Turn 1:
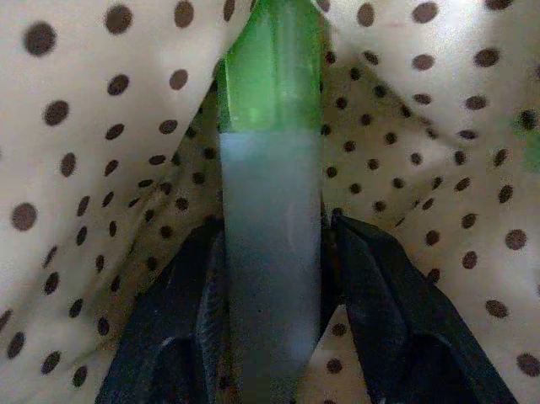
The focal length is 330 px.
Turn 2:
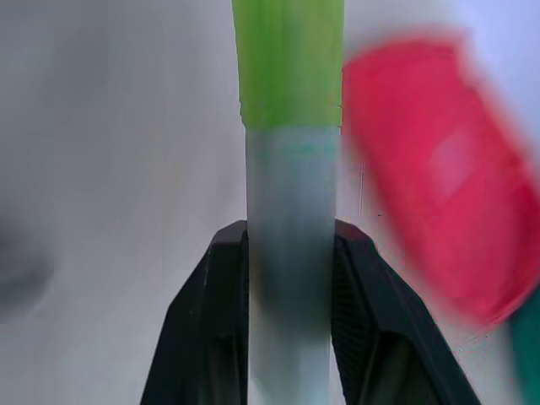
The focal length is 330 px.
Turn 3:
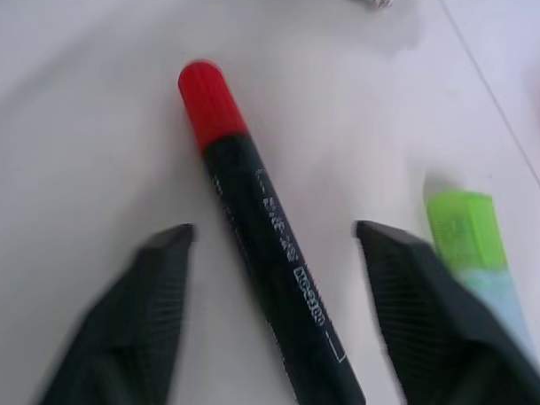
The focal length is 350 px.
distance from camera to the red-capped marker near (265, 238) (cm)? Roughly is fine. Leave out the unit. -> 11
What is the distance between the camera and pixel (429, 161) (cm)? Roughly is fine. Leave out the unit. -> 16
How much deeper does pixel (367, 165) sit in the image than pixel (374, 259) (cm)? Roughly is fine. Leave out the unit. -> 5
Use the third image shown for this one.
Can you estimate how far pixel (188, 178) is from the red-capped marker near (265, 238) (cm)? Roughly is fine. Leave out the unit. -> 4
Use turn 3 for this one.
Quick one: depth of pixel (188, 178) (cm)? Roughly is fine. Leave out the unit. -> 12
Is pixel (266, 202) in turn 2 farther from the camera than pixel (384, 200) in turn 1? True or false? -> false
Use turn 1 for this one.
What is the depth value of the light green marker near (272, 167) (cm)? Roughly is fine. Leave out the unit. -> 8
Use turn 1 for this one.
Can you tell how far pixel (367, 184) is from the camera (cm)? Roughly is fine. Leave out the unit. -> 10
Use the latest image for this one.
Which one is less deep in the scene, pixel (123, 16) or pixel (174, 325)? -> pixel (174, 325)
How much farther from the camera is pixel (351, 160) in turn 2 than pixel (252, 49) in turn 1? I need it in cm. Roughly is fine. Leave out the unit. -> 20
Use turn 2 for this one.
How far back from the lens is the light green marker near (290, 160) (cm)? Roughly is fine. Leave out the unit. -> 7
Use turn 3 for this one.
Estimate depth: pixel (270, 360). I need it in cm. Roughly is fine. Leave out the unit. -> 11
